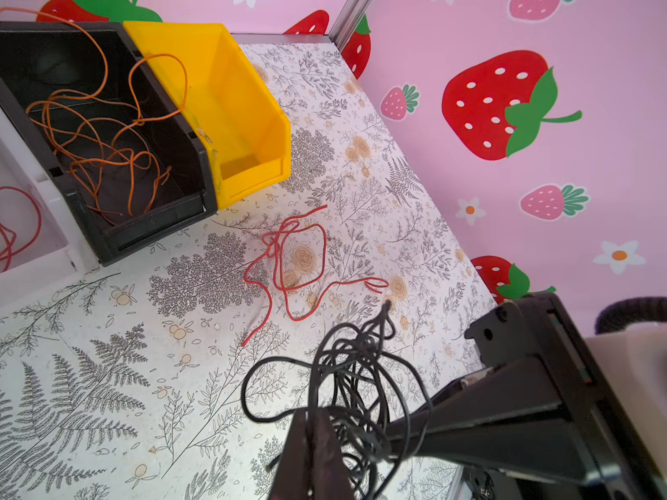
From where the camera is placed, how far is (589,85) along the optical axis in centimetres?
48.6

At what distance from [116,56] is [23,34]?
0.220ft

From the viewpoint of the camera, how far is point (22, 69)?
221 millimetres

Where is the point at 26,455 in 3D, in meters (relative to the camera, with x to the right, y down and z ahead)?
(-0.228, 0.143, 0.183)

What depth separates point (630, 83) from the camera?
46.1 cm

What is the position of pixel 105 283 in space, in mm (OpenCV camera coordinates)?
(-217, 29, 248)

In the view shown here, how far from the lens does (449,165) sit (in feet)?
2.167

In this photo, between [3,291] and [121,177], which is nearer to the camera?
[3,291]

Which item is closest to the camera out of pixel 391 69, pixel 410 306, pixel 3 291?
pixel 3 291

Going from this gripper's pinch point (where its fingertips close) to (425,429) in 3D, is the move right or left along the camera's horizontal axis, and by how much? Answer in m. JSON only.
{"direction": "right", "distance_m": 0.048}

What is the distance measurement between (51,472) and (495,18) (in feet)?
2.599

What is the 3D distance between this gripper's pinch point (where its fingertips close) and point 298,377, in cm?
25.4

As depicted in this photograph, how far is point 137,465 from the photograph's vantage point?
21.7 centimetres

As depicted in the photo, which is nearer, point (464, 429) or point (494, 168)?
point (464, 429)

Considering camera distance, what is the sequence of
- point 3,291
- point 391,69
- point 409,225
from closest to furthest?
point 3,291 < point 409,225 < point 391,69

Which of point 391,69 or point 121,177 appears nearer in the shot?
point 121,177

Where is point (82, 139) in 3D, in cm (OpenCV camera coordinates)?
(-26.1, -10.7, 27.5)

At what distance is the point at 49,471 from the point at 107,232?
6.92 inches

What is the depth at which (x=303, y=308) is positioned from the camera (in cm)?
36.2

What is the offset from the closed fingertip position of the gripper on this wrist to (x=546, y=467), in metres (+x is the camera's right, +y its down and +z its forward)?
(0.091, 0.024, 0.020)

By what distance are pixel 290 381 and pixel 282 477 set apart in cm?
27.7

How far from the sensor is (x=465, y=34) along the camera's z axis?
0.553 m

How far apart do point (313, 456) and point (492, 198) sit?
2.218ft

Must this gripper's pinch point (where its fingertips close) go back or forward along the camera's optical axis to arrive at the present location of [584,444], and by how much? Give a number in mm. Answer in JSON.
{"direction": "forward", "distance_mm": 22}

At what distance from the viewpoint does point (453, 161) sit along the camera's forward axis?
650mm

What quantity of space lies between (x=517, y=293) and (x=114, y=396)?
2.519ft

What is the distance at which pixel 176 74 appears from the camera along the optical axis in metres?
0.340
